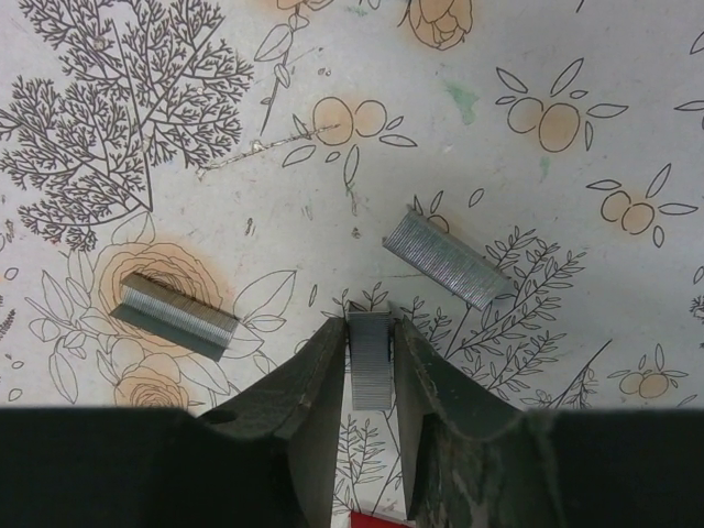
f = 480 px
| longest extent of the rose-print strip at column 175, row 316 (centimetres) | 3.5 |
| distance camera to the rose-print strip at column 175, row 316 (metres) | 0.143 |
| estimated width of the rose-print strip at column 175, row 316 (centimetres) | 1.5 |
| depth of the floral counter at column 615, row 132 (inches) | 5.0 |
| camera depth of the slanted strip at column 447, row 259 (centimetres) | 13.5 |
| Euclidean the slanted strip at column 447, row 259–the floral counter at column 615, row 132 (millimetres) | 56 |
